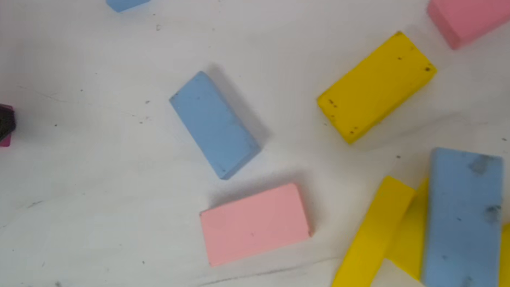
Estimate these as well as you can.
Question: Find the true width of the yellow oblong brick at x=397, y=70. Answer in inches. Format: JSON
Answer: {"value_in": 1.2}

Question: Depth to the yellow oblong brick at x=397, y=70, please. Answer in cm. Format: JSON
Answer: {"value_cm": 20.5}

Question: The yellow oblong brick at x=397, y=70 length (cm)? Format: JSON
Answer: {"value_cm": 6.2}

